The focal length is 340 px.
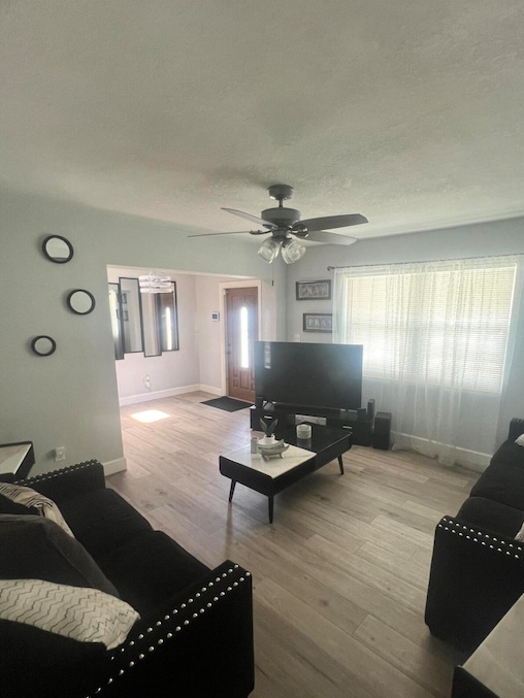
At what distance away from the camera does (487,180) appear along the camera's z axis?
224 cm

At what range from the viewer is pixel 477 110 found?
4.74 feet

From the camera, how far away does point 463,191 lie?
2.44 meters

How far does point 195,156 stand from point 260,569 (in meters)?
2.48

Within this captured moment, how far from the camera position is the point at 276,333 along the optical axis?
5033mm

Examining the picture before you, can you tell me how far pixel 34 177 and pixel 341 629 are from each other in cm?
330

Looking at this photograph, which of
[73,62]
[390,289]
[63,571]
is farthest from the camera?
[390,289]

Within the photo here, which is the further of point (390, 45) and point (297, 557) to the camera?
point (297, 557)

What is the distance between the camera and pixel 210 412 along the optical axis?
17.7 feet

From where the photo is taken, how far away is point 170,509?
109 inches

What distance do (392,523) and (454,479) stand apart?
3.55ft

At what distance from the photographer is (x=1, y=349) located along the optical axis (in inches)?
109

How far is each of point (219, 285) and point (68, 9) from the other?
16.7 ft

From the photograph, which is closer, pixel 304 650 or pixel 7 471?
pixel 304 650

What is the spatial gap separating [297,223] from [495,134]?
1096 millimetres

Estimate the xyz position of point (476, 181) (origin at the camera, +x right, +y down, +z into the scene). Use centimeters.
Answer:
(142, -109, 226)

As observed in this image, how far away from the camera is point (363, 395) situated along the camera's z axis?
4.34 m

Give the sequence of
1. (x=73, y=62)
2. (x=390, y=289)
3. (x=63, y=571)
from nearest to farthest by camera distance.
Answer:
(x=63, y=571), (x=73, y=62), (x=390, y=289)

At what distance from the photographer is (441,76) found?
1254 mm

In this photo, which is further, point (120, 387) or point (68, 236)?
point (120, 387)

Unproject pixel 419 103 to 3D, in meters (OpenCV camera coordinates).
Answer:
(0.64, -0.99, 1.42)

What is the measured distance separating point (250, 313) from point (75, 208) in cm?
312

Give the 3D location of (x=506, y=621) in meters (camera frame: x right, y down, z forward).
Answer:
(0.82, 0.91, 1.02)
